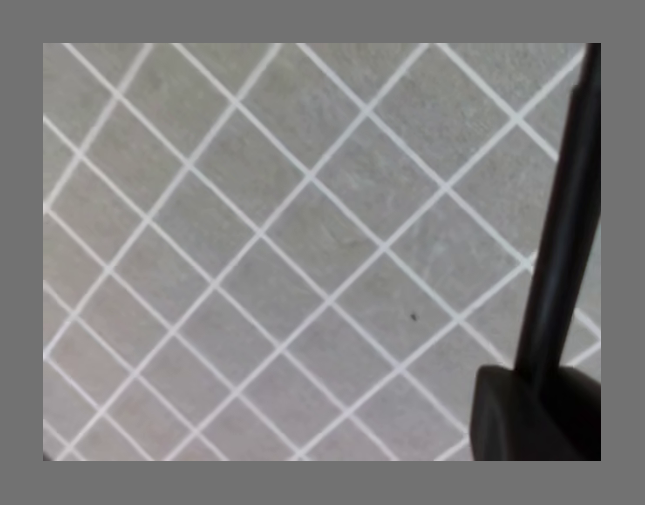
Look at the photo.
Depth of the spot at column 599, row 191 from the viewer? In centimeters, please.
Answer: About 8.2 cm
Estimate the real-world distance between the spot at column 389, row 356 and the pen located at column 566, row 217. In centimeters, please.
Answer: About 18.6 cm
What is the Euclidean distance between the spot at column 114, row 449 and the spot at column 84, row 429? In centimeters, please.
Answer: About 2.4 cm
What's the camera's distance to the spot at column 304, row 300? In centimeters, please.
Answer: About 26.9 cm
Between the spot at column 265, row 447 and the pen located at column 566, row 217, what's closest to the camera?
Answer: The pen located at column 566, row 217
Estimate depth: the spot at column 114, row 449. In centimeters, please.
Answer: About 33.9 cm
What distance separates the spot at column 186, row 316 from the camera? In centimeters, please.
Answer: About 29.5 cm
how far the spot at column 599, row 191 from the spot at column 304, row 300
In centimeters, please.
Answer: About 19.5 cm
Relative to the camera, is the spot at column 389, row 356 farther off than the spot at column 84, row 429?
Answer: No
